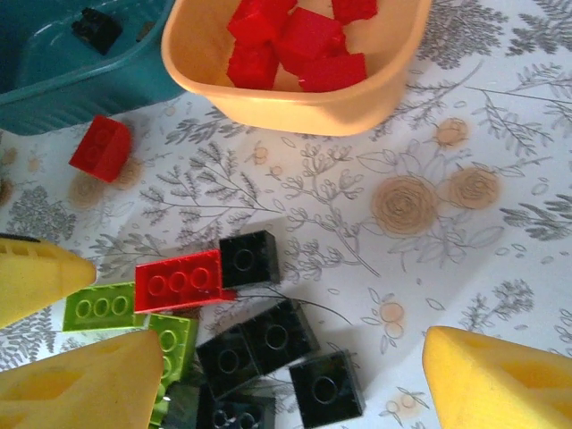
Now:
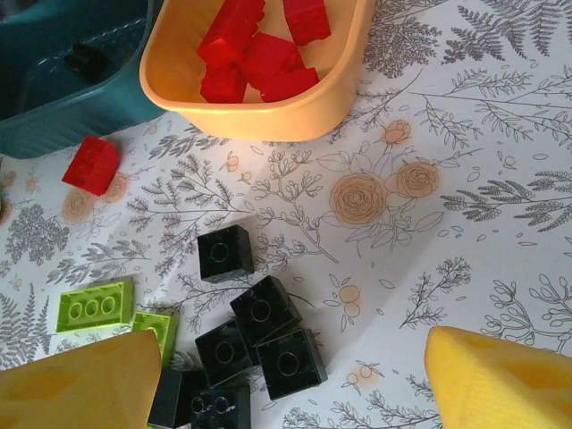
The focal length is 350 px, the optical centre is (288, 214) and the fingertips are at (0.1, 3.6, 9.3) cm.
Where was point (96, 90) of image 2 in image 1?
[110, 65]
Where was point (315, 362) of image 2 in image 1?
[355, 390]
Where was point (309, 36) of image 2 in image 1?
[353, 14]
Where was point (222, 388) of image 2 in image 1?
[246, 402]
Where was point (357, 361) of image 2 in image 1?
[399, 388]
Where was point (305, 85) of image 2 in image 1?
[355, 74]
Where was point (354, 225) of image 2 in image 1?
[398, 235]
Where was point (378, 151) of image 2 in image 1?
[428, 152]
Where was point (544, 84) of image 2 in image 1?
out of view
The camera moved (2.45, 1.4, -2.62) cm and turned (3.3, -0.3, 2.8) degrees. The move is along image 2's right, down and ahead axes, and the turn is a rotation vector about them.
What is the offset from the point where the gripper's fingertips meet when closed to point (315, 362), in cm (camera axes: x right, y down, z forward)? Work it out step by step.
Match in image 1: (355, 390)
Lens distortion: small
With the camera's turn undone = (355, 390) rotated by (-3.3, 0.3, -2.8) degrees = (368, 413)
Parallax in x = 368 - 315 = 53 px
Pixels from centre = 368 - 288 = 80 px
Depth = (focal length * move right - pixels from centre * move ahead) / parallax = (350 * 2.45 - 80 * (-2.62)) / 53 = (857.5 - (-209.6)) / 53 = 1067.1 / 53 = 20.1 cm
Right of the camera = (x - centre x) * depth / focal length = (315 - 288) * 20.1 / 350 = 1.6 cm
Down from the camera = (y - centre y) * depth / focal length = (362 - 214) * 20.1 / 350 = 8.5 cm
From the fingertips = (right, down, depth) - fingertips = (1.6, 8.5, 20.1) - (0.1, 3.6, 9.3) = (1.5, 4.9, 10.8) cm
Would closing now pinch that exact spot? no
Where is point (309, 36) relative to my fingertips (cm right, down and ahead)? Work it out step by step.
Match in image 1: (353, 14)
Lens distortion: small
With the camera's turn undone = (353, 14) rotated by (-3.3, 0.3, -2.8) degrees = (344, 37)
Parallax in x = 344 - 309 = 35 px
Pixels from centre = 344 - 288 = 56 px
Depth = (focal length * move right - pixels from centre * move ahead) / parallax = (350 * 2.45 - 56 * (-2.62)) / 35 = (857.5 - (-146.72)) / 35 = 1004.22 / 35 = 28.7 cm
Right of the camera: about 1.7 cm
Down from the camera: about -14.8 cm
From the fingertips = (right, down, depth) - fingertips = (1.7, -14.8, 28.7) - (0.1, 3.6, 9.3) = (1.6, -18.4, 19.4) cm
Would closing now pinch that exact spot? no
